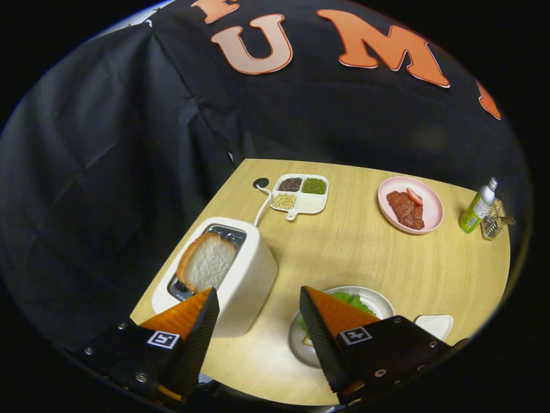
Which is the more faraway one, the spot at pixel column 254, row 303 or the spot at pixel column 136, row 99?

spot at pixel column 136, row 99

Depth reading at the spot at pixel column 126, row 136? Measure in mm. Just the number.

553

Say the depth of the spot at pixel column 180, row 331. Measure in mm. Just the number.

67

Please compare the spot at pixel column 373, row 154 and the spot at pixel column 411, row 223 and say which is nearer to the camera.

spot at pixel column 411, row 223

